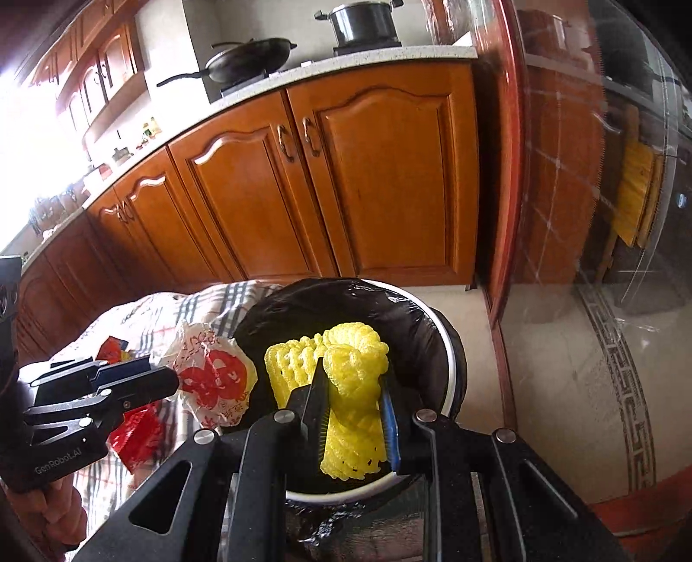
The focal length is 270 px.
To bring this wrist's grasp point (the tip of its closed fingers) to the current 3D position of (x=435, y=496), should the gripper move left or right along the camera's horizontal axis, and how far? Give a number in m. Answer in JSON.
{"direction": "right", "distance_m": 0.018}

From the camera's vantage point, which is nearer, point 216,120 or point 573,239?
point 573,239

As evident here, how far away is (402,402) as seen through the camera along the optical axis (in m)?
0.086

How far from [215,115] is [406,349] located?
2.502 ft

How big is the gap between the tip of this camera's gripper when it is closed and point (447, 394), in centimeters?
7.1

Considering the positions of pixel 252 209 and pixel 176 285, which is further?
pixel 176 285

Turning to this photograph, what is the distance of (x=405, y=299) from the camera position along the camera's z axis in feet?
0.743

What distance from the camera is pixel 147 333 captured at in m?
0.305

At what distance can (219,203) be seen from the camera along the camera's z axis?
29.84 inches

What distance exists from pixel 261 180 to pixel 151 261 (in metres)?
0.780

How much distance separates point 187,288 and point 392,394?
1287mm

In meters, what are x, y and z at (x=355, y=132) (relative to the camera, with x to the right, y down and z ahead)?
(0.010, -0.400, 0.565)

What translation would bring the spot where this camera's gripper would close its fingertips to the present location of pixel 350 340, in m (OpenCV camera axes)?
(-0.002, -0.015, 0.000)

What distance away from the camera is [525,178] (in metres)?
0.429

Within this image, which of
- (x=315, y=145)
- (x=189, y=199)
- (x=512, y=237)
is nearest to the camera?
(x=512, y=237)

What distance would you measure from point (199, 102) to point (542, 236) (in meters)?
1.234

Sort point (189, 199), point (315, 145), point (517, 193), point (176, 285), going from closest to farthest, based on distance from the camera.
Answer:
point (517, 193), point (315, 145), point (189, 199), point (176, 285)

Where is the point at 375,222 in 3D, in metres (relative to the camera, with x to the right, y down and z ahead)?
(0.068, -0.210, 0.749)

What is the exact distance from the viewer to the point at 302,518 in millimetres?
143

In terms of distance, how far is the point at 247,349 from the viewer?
0.753 ft

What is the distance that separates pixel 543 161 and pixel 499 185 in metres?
0.289

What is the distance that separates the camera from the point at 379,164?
621 mm

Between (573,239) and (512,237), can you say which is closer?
(573,239)

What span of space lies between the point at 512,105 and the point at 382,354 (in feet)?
1.849

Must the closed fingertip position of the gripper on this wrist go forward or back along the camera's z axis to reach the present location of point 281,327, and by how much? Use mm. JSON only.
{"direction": "forward", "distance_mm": 128}

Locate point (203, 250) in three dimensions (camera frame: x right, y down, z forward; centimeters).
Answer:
(-57.7, -17.8, 91.4)

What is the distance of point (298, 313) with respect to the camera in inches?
10.39
